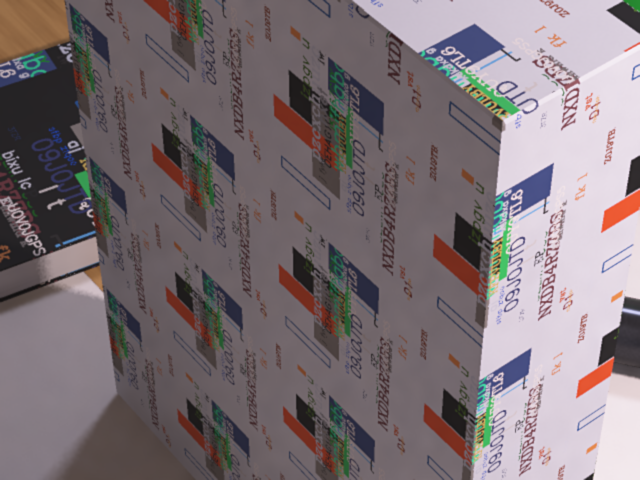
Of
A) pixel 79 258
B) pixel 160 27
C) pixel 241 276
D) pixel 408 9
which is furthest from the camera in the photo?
pixel 79 258

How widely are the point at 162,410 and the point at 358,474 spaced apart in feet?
0.469

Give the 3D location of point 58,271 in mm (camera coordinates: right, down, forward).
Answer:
(-109, 13, 764)

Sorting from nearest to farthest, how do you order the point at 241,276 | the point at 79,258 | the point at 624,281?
1. the point at 624,281
2. the point at 241,276
3. the point at 79,258

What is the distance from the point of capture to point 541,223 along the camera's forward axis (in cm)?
44.5

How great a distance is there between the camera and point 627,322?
0.715m

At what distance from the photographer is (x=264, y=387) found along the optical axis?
59.4 cm

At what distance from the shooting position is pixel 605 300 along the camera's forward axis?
491mm

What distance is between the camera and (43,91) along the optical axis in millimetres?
821

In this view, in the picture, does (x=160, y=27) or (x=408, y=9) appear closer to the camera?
(x=408, y=9)

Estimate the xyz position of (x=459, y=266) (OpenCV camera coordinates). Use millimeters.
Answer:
(34, 7, 453)

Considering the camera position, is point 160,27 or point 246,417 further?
point 246,417

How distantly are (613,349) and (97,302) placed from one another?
0.301m

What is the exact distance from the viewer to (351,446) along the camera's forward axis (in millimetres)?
559

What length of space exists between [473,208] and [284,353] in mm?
148

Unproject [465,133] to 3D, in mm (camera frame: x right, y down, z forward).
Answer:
(34, -25, 422)

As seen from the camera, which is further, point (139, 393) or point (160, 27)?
point (139, 393)

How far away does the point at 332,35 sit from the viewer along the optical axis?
45.2 centimetres

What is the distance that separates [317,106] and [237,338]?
138mm

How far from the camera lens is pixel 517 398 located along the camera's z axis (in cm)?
49.2

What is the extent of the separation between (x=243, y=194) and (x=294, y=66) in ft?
0.236

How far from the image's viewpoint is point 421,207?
1.493ft

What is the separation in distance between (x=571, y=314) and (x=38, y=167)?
360 millimetres
